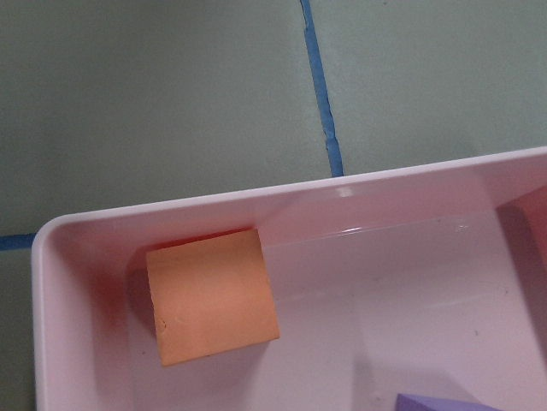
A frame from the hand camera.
Determine whether the point at x=204, y=257 is positioned at a distance of less than 49 cm from the camera. Write 1 for yes and 0 for no. -> 1
What's the distance from my viewpoint to the point at x=276, y=272? -> 27.8 cm
What's the range from the camera to the point at x=208, y=377? -> 25.4 cm
